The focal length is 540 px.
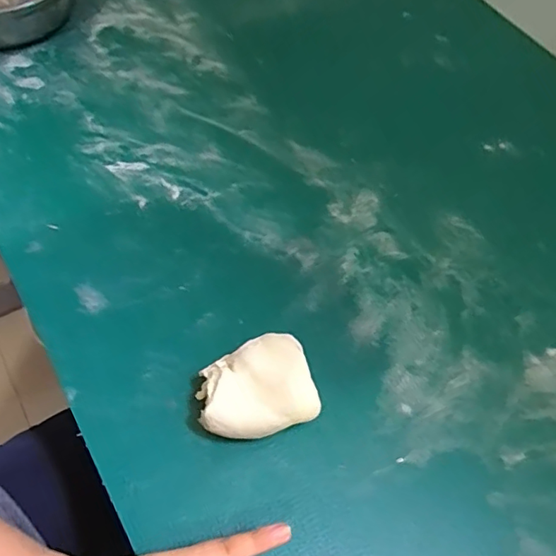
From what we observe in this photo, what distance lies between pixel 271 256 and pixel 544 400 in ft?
0.74

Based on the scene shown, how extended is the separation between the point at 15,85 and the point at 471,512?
1.737ft

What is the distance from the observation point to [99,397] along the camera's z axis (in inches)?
14.28

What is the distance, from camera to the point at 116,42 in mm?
571

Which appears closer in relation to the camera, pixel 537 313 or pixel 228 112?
pixel 537 313

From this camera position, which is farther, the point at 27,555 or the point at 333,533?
the point at 333,533

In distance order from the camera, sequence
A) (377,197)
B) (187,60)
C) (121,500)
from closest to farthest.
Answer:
(121,500) < (377,197) < (187,60)

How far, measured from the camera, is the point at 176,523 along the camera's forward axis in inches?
12.93

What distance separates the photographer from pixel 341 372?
0.40 meters

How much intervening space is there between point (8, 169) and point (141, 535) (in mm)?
326

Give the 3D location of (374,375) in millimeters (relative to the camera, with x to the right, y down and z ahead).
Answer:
(69, 72, 398)

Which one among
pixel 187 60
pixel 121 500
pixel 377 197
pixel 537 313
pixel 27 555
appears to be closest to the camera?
pixel 27 555

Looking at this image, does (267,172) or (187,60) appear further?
(187,60)

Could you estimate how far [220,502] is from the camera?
0.34m

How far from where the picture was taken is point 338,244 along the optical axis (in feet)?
1.51

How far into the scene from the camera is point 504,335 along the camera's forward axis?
1.412 feet

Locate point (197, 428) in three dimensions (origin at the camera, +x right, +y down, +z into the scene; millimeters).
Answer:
(-55, 103, 359)

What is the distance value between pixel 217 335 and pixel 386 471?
0.489 feet

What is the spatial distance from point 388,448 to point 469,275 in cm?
16.7

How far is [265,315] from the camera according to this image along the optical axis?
41.1 cm

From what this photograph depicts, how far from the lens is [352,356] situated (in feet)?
1.33

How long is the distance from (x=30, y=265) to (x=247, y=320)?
177 millimetres

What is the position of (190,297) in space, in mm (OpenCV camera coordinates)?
(-69, 16, 417)
